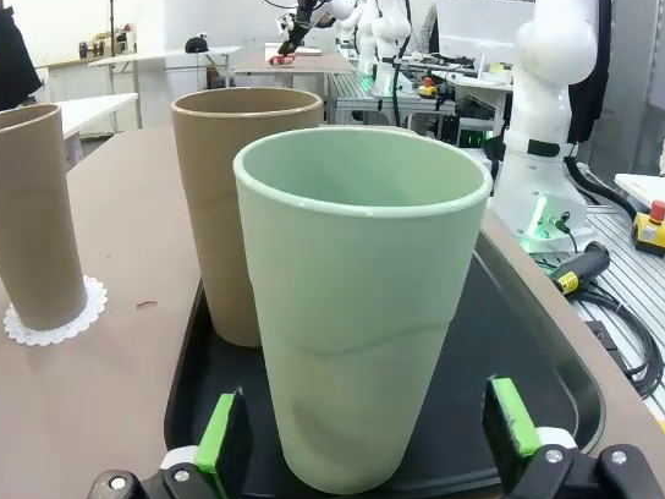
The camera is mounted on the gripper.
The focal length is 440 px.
Distance between the scalloped white coaster near (58,336) and pixel (391,431) please
No need to be exact.
Around 10 in
How far off is the mint cup near (360,313) from whoever took this picture? No need to be exact.
Around 5 in
Camera distance of the scalloped white coaster near (58,336)? No need to be exact.
Around 11 in
Which one is less deep in the scene, pixel (73,3) or pixel (506,338)?
Pixel (506,338)
Farther one, pixel (256,258) or pixel (454,113)?
Pixel (454,113)
